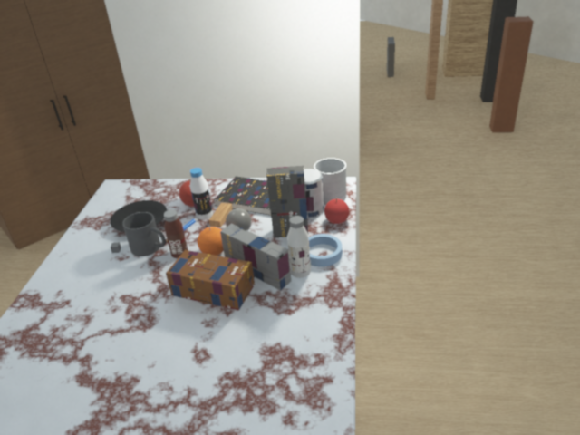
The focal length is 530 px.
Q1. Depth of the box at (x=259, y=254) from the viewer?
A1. 1.16 meters.

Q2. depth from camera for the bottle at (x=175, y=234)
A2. 1.26 meters.

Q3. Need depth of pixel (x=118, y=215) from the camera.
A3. 1.45 meters.

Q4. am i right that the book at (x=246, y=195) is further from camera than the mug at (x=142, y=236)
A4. Yes.

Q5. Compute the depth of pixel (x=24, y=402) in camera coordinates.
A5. 0.98 meters.

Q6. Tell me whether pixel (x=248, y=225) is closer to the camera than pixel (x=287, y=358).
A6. No.

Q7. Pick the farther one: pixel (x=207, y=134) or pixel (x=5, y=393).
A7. Pixel (x=207, y=134).

